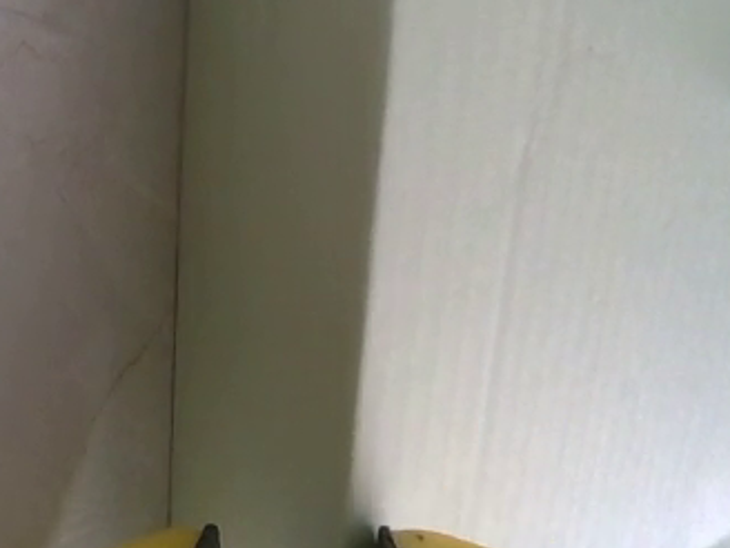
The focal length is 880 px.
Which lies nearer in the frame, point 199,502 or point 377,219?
point 377,219

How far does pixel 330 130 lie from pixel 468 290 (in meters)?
0.026

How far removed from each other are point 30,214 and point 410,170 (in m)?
0.037

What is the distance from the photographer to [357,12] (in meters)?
0.080

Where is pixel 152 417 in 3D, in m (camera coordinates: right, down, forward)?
(-0.028, 0.019, 0.113)

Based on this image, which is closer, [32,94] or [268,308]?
[32,94]

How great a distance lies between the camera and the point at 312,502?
0.096 metres

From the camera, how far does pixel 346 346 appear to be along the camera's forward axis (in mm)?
88

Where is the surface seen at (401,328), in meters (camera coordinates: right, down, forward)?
(0.004, 0.006, 0.092)

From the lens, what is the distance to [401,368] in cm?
9.3

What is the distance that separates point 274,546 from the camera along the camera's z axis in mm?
102

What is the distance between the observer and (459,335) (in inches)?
3.92

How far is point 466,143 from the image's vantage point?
92 millimetres

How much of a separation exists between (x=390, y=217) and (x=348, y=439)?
0.93 inches

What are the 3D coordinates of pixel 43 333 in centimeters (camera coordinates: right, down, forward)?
(-3.2, 0.6, 8.4)

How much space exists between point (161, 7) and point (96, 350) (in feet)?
0.128

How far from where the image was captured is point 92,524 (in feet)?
0.333

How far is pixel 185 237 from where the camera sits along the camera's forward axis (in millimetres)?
106

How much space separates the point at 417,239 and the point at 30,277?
1.51 inches

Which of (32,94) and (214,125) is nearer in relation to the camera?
(32,94)
